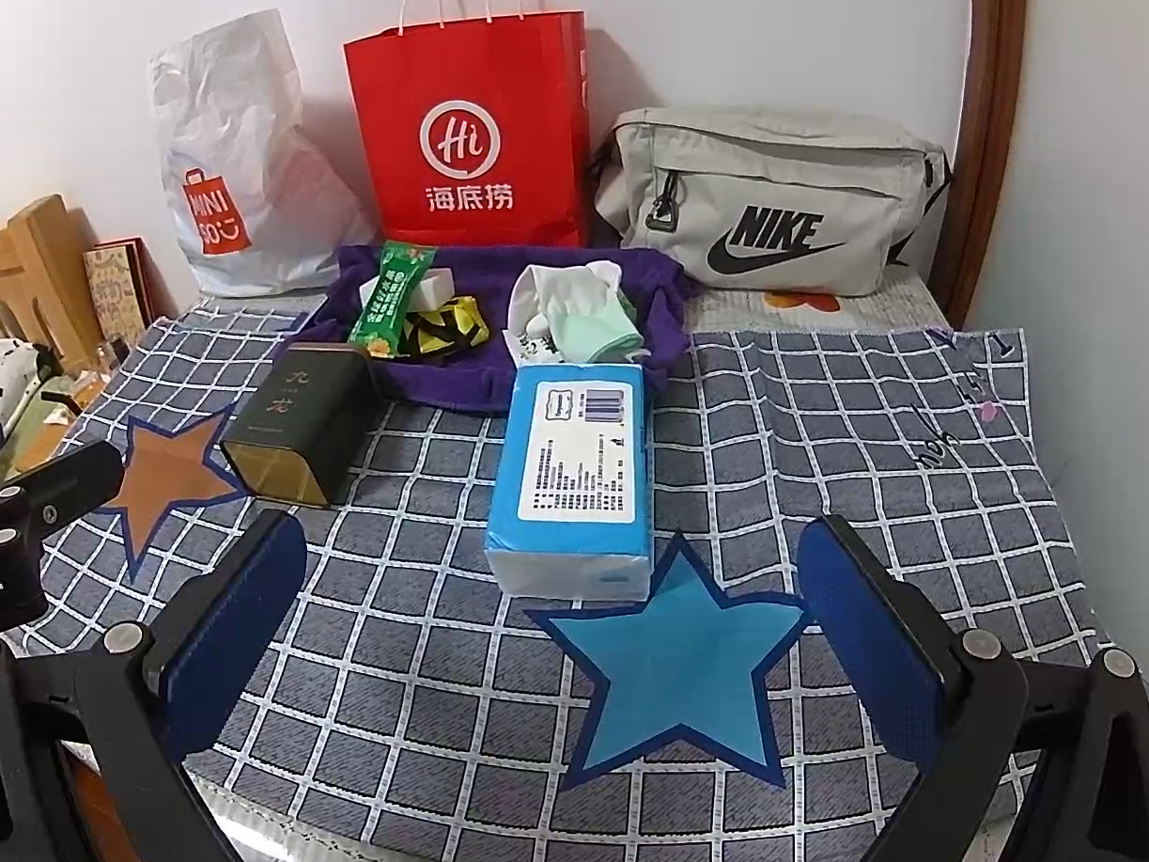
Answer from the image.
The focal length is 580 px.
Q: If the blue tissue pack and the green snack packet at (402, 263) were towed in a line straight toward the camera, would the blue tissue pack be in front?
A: yes
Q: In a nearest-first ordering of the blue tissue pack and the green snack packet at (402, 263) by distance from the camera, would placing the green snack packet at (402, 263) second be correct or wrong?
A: correct
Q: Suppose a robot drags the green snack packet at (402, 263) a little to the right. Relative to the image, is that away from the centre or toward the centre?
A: toward the centre
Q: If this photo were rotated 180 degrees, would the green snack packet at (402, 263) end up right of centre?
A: yes
